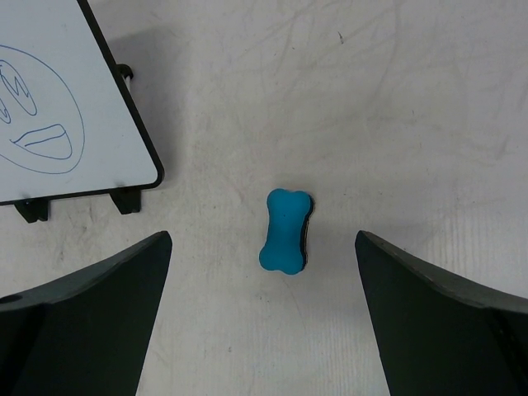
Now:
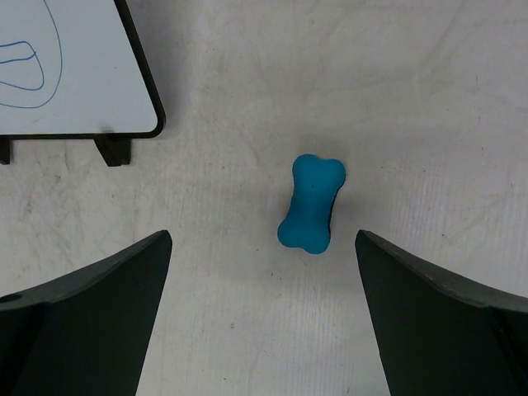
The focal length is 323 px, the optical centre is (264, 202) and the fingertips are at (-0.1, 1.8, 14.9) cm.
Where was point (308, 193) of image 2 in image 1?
[281, 222]
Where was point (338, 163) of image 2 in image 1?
[304, 194]
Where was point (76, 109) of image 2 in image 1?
[96, 170]
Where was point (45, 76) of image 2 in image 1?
[73, 147]
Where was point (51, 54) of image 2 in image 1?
[76, 130]
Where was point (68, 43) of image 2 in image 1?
[89, 122]
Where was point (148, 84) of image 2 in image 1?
[148, 145]
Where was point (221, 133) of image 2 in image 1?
[211, 179]
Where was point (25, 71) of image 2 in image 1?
[58, 145]
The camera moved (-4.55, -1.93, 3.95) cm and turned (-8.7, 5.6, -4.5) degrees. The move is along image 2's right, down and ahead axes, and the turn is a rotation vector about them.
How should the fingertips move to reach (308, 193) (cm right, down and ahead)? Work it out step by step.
Same point in image 1: (281, 222)
Lens distortion: small
Corrected for the turn = (281, 222) rotated by (8.7, -5.6, 4.5) degrees = (250, 173)
Disparity in x = 250 - 308 = -58 px
Pixels from centre = 250 - 264 = -14 px
Depth = (focal length × move right - pixels from centre × move ahead) / disparity = (323 × (-4.55) - (-14) × 3.95) / (-58) = (-1469.65 - (-55.3)) / (-58) = -1414.35 / (-58) = 24.4 cm
Right of the camera = (x - centre x) × depth / focal length = (308 - 264) × 24.4 / 323 = 3.3 cm
Down from the camera = (y - centre y) × depth / focal length = (193 - 202) × 24.4 / 323 = -0.7 cm
From the fingertips = (right, down, depth) - fingertips = (3.3, -0.7, 24.4) - (-0.1, 1.8, 14.9) = (3.4, -2.5, 9.5) cm
Would the fingertips close on that exact spot? no
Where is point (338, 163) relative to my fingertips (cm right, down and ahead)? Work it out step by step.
Same point in image 1: (304, 194)
Lens distortion: small
Corrected for the turn = (304, 194) rotated by (8.7, -5.6, 4.5) degrees = (275, 147)
Disparity in x = 275 - 338 = -63 px
Pixels from centre = 275 - 264 = 11 px
Depth = (focal length × move right - pixels from centre × move ahead) / disparity = (323 × (-4.55) - 11 × 3.95) / (-63) = (-1469.65 - 43.45) / (-63) = -1513.1 / (-63) = 24.0 cm
Right of the camera = (x - centre x) × depth / focal length = (338 - 264) × 24.0 / 323 = 5.5 cm
Down from the camera = (y - centre y) × depth / focal length = (163 - 202) × 24.0 / 323 = -2.9 cm
From the fingertips = (right, down, depth) - fingertips = (5.5, -2.9, 24.0) - (-0.1, 1.8, 14.9) = (5.6, -4.7, 9.1) cm
Would the fingertips close on that exact spot? no
